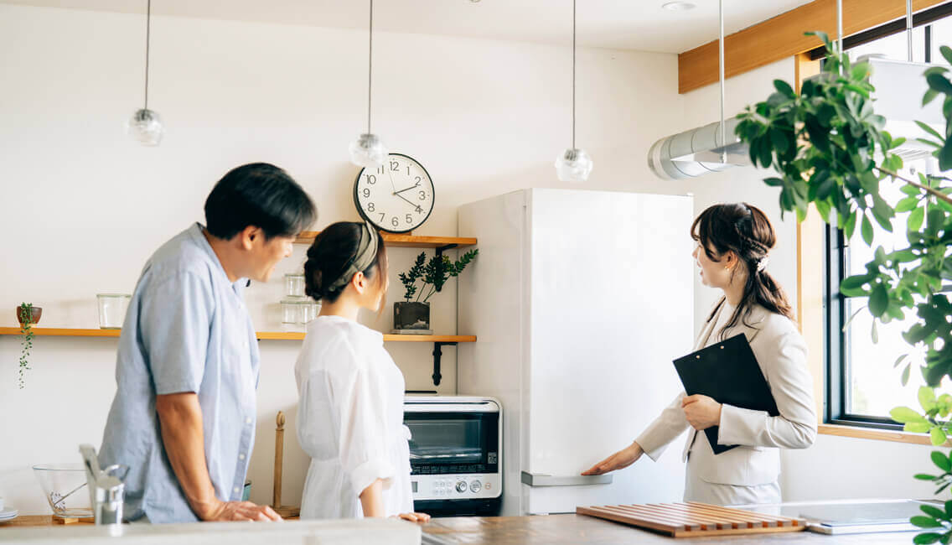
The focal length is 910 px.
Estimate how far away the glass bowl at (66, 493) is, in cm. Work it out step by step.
Opposite edges: (33, 467), (92, 516)
Physical size: about 24.4 cm
Size in pixels = sqrt((92 - 33)^2 + (516 - 467)^2) = 77 px
Distance from the camera = focal length * physical size / size in pixels = 910 * 24.4 / 77 = 288.4 cm
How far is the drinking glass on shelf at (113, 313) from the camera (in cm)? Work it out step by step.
Opposite edges: (113, 293), (113, 329)
Physical size: about 12.9 cm
Size in pixels = 329 - 293 = 36 px
Distance from the camera = focal length * physical size / size in pixels = 910 * 12.9 / 36 = 326.1 cm
